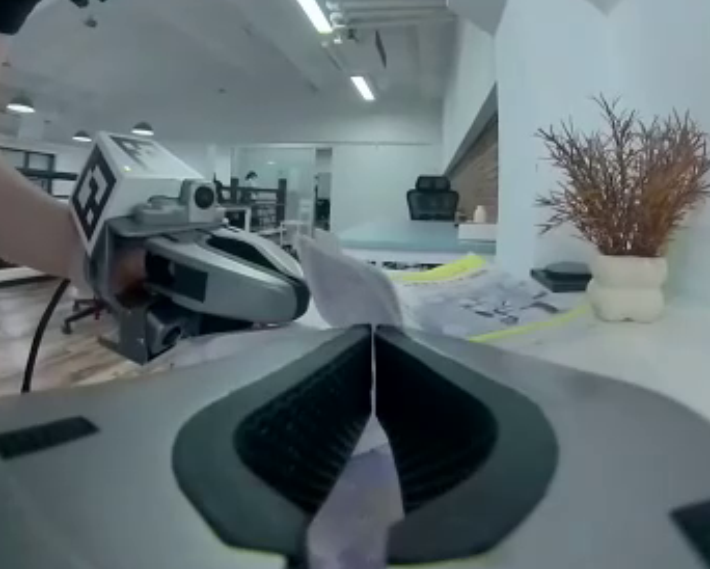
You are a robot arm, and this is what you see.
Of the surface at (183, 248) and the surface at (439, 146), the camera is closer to the surface at (183, 248).
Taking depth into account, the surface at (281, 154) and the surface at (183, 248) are 16.2 feet apart.
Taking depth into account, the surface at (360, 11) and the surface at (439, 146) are 7.6 feet apart.
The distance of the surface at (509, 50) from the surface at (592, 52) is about 0.9 feet.
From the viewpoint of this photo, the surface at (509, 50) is 2.1 feet away.
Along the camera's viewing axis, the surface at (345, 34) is 9.9 feet out.
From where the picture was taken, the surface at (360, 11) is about 8.3 feet away.
